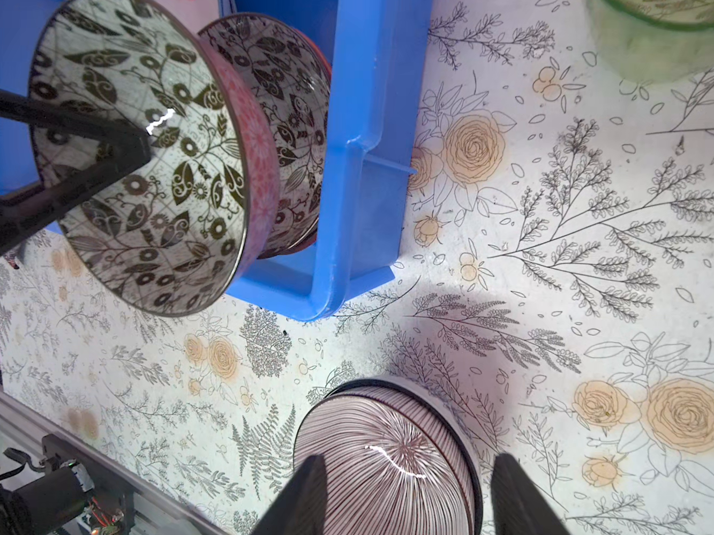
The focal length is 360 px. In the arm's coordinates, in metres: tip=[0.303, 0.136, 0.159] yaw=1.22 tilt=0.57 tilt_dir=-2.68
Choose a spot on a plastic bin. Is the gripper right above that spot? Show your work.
Plastic bin: at (359, 5)
Going straight down, the gripper lands at: (503, 336)
Gap right in the image: about -0.039 m
Gap up in the image: about 0.142 m
Image right, in the arm's axes = (cos(yaw), sin(yaw)) = (cos(1.22), sin(1.22)) = (0.344, 0.939)
Image up, in the arm's axes = (-sin(yaw), cos(yaw)) = (-0.939, 0.344)
Move = gap right * image right + gap up * image up = -0.039 * (0.344, 0.939) + 0.142 * (-0.939, 0.344) = (-0.147, 0.012) m
New position = tip + move = (0.303, 0.136) + (-0.147, 0.012) = (0.156, 0.148) m
Distance to move = sqrt((-0.147)^2 + 0.012^2) = 0.147 m
Lined up (within 0.02 m)? 0.147 >= 0.02, so no
